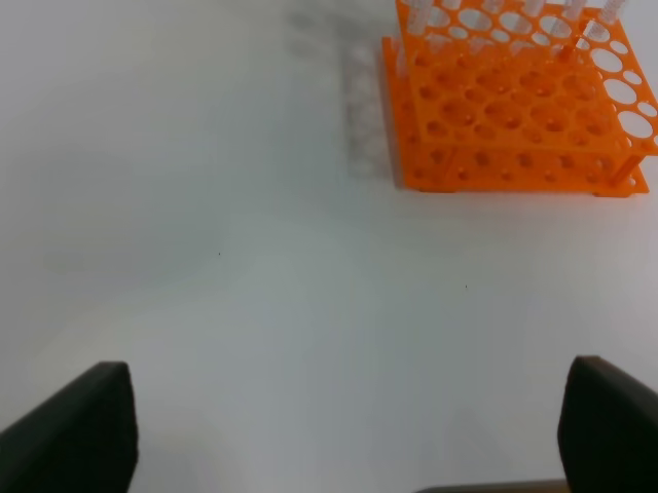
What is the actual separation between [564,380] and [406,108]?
0.240 metres

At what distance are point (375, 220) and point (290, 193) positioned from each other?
6.7 centimetres

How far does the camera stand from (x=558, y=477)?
0.385 metres

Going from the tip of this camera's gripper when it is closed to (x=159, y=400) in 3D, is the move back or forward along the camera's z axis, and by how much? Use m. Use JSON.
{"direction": "forward", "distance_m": 0.243}

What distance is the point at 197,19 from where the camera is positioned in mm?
558

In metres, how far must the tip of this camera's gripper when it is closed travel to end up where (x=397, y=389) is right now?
0.282

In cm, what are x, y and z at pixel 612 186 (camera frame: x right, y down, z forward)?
(22.9, -5.2, 51.9)

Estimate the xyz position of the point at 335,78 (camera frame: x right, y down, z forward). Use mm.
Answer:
(1, -150, 548)

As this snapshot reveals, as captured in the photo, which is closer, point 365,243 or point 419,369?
point 419,369

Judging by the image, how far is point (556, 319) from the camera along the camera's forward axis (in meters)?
0.449

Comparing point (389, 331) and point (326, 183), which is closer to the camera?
point (389, 331)

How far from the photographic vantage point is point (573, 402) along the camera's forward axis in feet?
0.393

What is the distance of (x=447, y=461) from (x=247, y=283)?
17.0 cm

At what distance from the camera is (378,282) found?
43.9 centimetres

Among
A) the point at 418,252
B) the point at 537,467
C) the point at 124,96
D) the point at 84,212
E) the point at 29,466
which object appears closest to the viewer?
the point at 29,466

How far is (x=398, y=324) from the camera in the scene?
42.4 cm

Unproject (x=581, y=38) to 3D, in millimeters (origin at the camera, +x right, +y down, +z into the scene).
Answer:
(223, -191, 569)

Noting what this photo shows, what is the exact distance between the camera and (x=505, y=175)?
1.655 feet

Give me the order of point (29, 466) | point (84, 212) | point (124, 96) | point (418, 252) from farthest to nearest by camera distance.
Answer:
1. point (124, 96)
2. point (418, 252)
3. point (84, 212)
4. point (29, 466)

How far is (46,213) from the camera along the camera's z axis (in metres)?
0.422

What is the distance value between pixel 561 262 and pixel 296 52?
0.288m

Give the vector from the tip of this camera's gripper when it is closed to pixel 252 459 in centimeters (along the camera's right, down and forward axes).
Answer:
(-5.0, 9.0, 23.4)

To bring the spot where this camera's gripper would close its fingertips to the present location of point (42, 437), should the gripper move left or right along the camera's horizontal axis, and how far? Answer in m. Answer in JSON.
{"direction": "left", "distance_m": 0.046}

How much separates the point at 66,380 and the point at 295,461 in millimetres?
140

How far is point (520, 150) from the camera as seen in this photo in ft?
1.524

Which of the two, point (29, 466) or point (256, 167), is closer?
point (29, 466)

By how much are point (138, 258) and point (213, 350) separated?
8.3 cm
